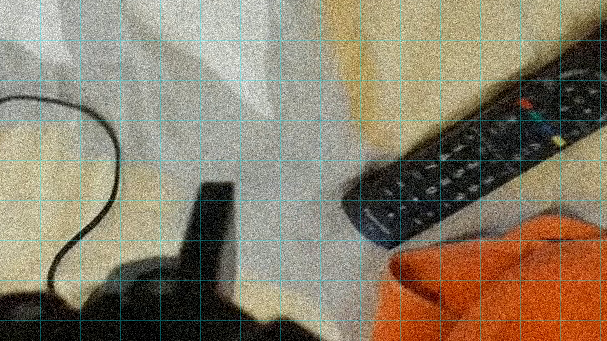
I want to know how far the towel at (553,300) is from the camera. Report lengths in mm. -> 467
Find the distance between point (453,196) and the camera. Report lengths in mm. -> 464
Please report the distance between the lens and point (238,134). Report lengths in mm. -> 501
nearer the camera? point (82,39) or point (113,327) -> point (113,327)
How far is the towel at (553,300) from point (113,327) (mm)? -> 401
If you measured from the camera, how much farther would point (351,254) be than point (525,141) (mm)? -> 72
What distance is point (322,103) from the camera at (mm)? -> 476
